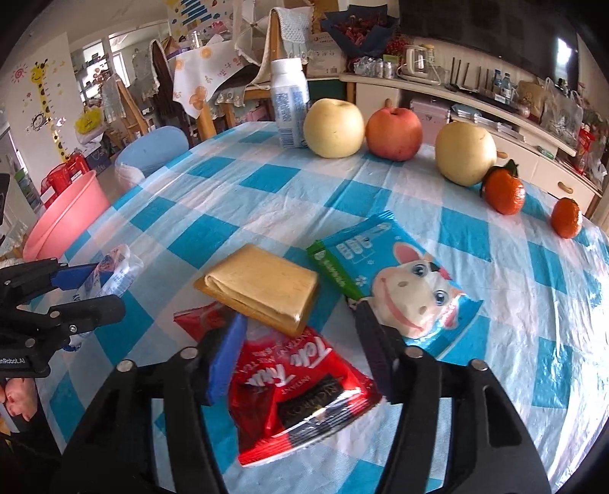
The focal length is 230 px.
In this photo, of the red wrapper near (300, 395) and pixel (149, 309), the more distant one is pixel (149, 309).
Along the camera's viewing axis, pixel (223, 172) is 292 mm out.
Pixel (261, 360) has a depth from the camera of 107 mm.
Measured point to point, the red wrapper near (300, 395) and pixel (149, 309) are 138 mm apart.
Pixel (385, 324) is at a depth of 112 mm.
